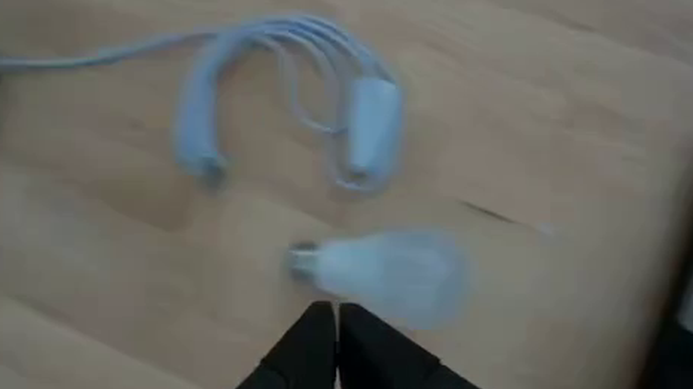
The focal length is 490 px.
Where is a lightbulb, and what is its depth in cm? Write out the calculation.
Pixel: (385, 272)
Edges: (308, 279), (461, 279)
Size in the image = 461 − 308 = 153 px
Real size ≈ 9.7 cm
Depth = focal length × real size ÷ size in the image = 490 × 9.7 ÷ 153 = 31.1 cm
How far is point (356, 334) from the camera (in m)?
0.083
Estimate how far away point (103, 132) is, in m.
0.342
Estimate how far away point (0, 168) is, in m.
0.350
